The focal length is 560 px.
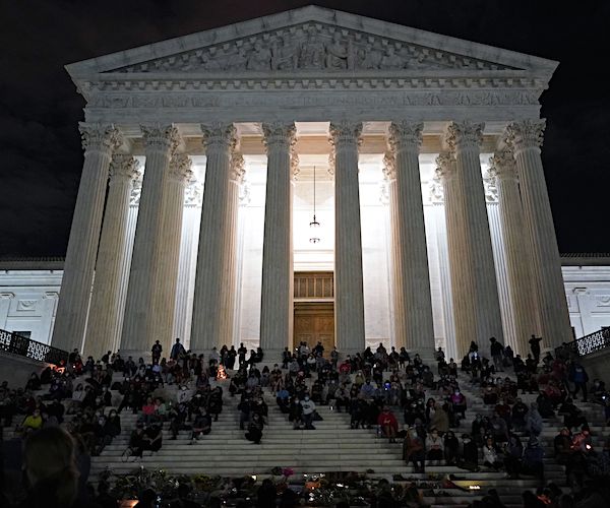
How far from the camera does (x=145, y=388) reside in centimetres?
1956

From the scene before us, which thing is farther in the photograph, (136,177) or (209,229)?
(136,177)

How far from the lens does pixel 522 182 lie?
29047mm

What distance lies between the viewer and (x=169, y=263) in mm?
30422

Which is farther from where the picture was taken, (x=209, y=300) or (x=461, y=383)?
(x=209, y=300)

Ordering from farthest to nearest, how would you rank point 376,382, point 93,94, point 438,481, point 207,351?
point 93,94 > point 207,351 > point 376,382 > point 438,481

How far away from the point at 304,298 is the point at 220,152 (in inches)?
452

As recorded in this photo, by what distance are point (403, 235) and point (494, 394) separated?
37.0 feet

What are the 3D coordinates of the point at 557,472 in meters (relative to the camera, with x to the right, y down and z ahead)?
(6.27, 5.44, 13.80)

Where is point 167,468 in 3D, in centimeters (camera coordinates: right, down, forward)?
(-362, 565, 1461)

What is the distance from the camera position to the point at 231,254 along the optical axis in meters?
29.3

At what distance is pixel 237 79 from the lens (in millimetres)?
30078

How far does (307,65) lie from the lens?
30.5 m

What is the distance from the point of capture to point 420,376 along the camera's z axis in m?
21.5

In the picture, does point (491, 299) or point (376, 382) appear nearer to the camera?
point (376, 382)

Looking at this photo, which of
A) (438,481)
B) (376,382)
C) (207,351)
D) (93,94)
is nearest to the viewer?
(438,481)

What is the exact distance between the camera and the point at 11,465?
154 inches

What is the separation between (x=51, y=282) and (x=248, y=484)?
1421 inches

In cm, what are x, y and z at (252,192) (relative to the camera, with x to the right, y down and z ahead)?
(-352, -414, 3741)

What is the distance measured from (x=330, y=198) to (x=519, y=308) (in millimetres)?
14359

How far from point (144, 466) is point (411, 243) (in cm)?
1717

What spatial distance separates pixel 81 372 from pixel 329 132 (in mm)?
17215

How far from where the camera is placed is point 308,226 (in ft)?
122
